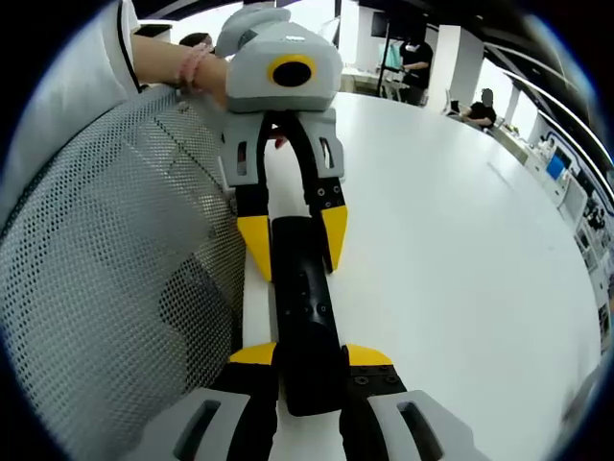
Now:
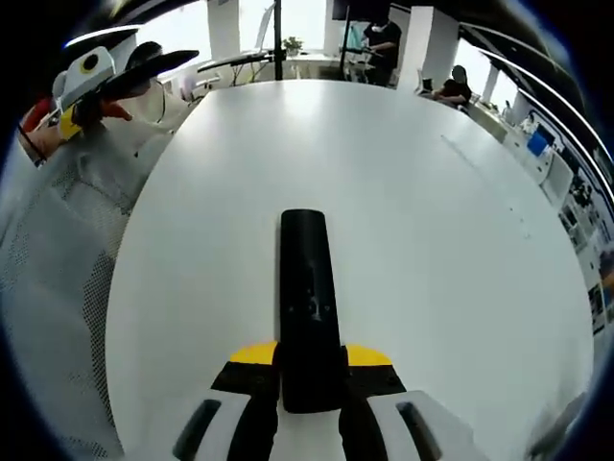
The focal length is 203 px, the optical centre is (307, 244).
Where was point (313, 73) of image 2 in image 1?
[348, 87]
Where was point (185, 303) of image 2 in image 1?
[369, 280]
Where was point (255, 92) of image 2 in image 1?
hidden
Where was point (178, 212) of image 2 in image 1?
hidden
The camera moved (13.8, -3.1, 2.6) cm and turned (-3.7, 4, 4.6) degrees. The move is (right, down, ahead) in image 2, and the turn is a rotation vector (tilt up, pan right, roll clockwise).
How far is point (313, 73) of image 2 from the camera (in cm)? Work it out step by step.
Match in image 1: (348, 87)
Lens distortion: too large to triangulate
Depth ~ 167.3 cm
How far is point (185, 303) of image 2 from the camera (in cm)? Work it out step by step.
Match in image 1: (369, 280)
Lens distortion: too large to triangulate
Depth ~ 13.6 cm
